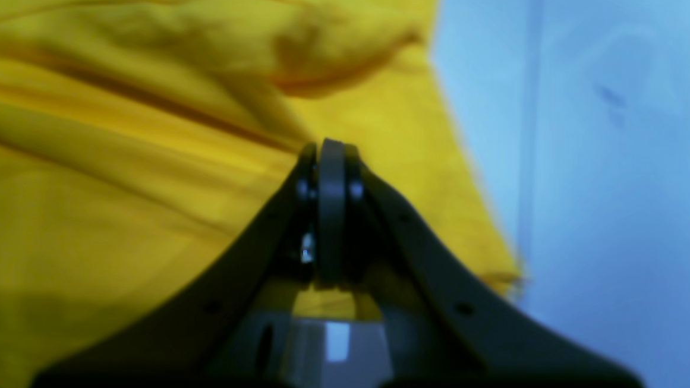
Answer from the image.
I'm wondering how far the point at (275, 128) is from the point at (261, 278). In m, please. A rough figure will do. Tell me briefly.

0.09 m

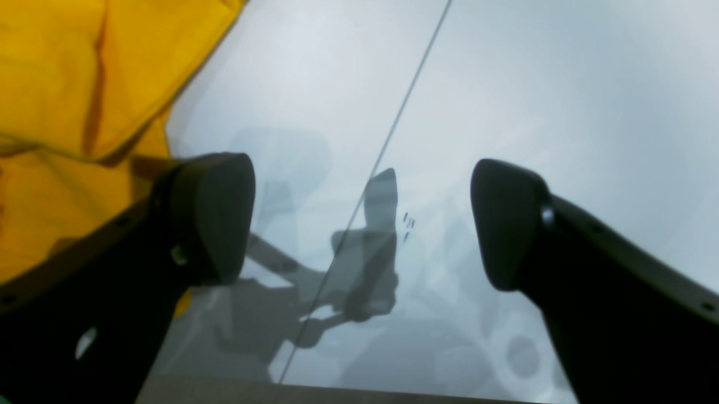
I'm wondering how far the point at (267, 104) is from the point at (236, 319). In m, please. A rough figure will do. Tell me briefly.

0.11 m

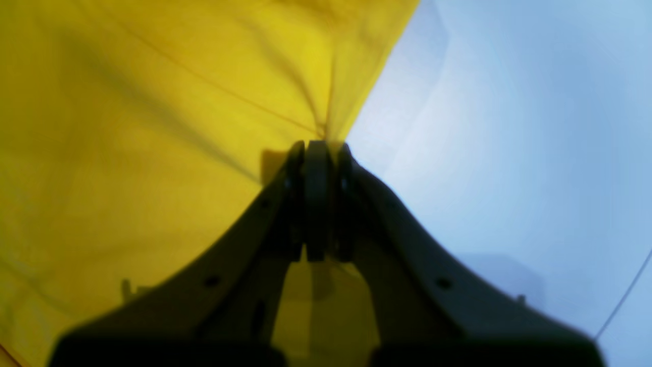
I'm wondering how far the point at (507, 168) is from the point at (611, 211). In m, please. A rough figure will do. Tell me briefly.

0.04 m

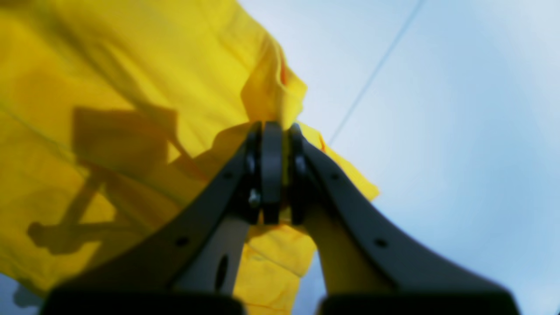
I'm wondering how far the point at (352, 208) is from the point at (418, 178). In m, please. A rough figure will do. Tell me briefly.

0.21 m

